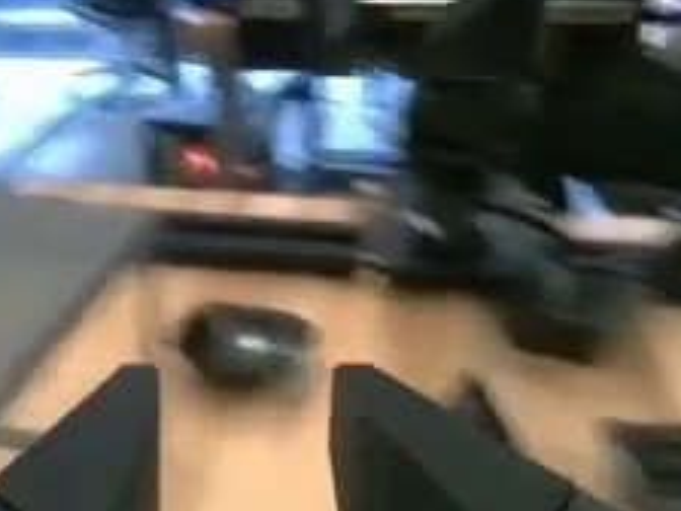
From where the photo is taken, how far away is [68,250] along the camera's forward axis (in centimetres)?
41.0

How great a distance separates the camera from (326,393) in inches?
23.02

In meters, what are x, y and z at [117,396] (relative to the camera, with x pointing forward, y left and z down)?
(0.094, 0.022, 0.014)

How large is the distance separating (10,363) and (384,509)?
0.253 metres

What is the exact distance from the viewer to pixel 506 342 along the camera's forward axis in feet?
2.177

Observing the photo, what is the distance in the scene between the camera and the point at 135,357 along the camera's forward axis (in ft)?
2.006

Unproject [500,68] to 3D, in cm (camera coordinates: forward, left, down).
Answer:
(45.0, -6.7, -8.2)

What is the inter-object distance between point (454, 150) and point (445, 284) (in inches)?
3.94

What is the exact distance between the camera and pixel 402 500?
0.282 feet

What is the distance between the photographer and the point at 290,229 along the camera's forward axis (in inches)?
31.25

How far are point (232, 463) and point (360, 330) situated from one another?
182mm

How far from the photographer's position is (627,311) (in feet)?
2.131

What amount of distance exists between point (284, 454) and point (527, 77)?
224 millimetres

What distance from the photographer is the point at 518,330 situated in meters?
0.650

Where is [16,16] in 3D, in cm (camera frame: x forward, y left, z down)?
(423.9, 145.2, -107.6)

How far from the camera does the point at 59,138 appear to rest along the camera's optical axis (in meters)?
3.771

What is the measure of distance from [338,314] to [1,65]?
4.043 metres
